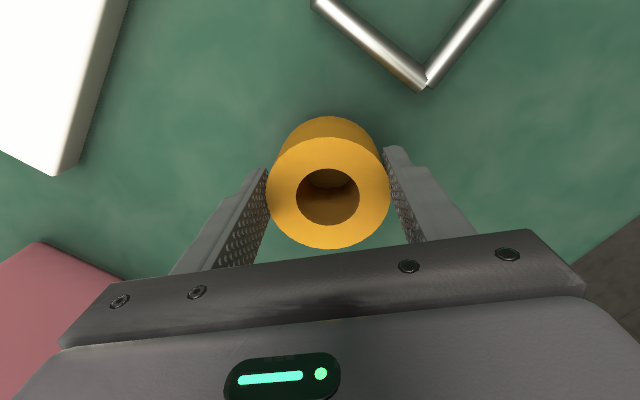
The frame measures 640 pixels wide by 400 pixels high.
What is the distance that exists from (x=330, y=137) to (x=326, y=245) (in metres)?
0.067

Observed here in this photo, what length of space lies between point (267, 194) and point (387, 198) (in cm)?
6.7

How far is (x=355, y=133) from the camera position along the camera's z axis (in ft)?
0.569

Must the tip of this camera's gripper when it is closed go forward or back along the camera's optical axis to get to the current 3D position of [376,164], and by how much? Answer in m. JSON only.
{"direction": "back", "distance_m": 0.026}

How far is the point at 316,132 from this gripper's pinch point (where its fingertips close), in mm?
31

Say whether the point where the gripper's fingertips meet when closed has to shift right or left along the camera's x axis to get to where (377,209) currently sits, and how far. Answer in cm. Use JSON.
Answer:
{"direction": "right", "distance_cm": 2.9}

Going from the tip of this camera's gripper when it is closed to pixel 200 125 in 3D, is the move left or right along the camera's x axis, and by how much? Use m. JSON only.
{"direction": "left", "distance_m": 0.092}

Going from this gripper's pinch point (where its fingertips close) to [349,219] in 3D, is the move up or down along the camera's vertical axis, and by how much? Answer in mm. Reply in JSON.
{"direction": "down", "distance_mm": 26}

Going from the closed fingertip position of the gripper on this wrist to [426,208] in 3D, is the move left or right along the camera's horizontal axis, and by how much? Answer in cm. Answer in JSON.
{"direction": "right", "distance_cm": 3.3}

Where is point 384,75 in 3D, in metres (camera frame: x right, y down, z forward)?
(0.043, -0.083, 0.203)

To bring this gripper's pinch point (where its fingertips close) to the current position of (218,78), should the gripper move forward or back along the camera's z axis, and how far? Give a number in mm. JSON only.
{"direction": "forward", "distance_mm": 23}

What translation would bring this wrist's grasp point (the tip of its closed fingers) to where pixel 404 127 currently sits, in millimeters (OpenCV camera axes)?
(57, -37, 33)

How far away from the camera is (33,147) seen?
209 mm

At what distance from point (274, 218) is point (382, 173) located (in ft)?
0.219

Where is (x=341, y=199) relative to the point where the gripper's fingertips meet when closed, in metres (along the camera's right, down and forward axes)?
(0.010, 0.014, 0.017)

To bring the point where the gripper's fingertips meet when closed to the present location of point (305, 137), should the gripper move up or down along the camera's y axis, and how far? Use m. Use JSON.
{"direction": "up", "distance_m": 0.018}

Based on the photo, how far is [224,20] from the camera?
0.192m

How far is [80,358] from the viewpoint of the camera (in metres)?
0.061

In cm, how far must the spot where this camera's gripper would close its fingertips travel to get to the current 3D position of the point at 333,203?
2.5

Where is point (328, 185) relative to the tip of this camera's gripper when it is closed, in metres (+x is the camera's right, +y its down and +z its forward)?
(0.002, 0.004, 0.036)
